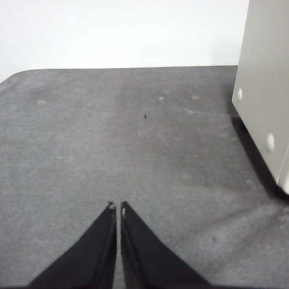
how far the oven at column 274, row 90 from gripper fingers
Answer:
I'd put it at 23 cm.
